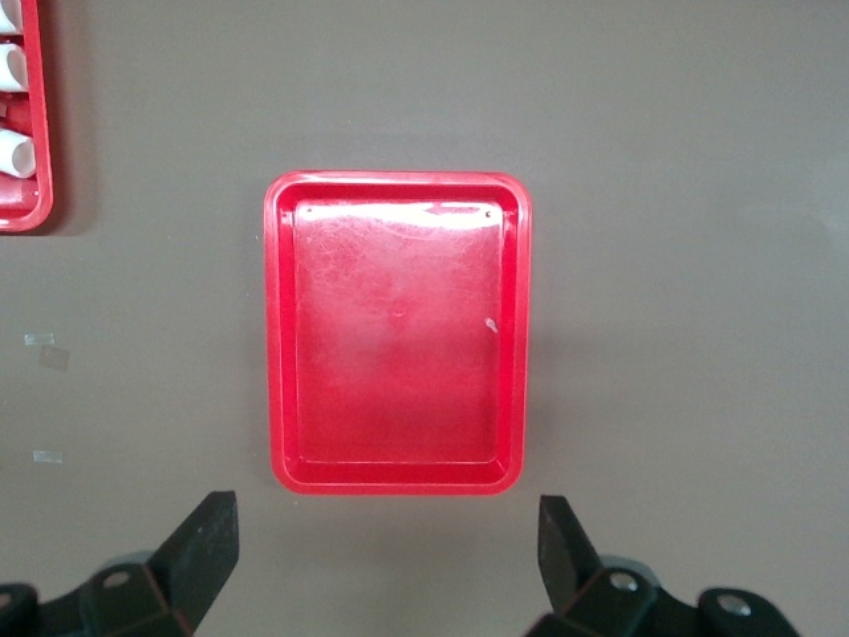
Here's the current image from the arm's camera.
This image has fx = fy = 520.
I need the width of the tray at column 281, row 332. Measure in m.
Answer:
0.265 metres.
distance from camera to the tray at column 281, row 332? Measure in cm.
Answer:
52.5 centimetres.
